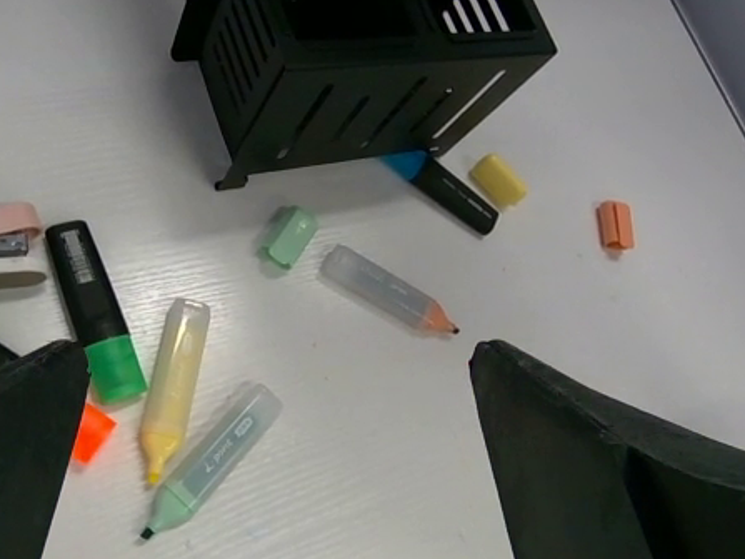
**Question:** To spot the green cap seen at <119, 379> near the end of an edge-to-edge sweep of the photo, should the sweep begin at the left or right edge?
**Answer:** Right.

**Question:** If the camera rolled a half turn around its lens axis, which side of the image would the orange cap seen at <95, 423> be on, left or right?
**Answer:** Right.

